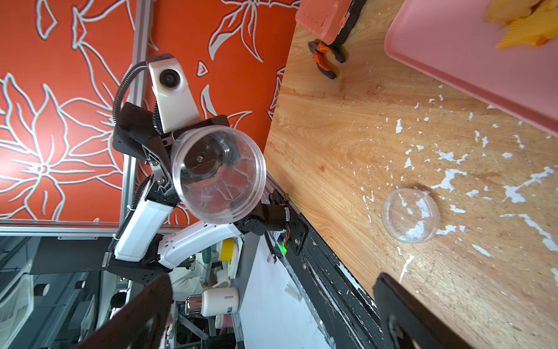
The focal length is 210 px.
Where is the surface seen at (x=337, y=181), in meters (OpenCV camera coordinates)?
(0.113, 0.013, 0.409)

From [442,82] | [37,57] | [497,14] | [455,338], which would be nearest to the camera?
[455,338]

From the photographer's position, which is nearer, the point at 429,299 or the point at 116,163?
the point at 429,299

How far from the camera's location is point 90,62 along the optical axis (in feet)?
1.756

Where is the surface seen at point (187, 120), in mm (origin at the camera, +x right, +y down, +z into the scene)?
(-123, -67, 272)

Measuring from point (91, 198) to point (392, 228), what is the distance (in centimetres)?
83.5

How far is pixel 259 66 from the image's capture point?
70.4cm

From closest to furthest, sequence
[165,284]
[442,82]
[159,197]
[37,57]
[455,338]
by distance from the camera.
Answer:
[455,338]
[165,284]
[442,82]
[159,197]
[37,57]

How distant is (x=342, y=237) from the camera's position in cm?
38.3

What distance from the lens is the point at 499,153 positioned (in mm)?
212

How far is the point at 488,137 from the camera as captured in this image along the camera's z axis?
0.725ft

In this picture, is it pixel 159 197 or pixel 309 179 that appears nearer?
pixel 159 197

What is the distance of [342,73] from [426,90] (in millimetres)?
190

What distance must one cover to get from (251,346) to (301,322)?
320mm

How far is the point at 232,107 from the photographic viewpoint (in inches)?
28.35

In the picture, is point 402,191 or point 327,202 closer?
point 402,191

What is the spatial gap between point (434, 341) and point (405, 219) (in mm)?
253

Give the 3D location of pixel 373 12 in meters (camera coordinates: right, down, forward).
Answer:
(0.172, -0.274, 0.375)

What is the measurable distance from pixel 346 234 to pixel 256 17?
0.656m

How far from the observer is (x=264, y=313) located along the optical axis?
2.005 ft

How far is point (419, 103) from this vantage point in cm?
28.6

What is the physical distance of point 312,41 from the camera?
0.523 m

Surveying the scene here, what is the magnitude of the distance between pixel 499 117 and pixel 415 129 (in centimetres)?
8.2
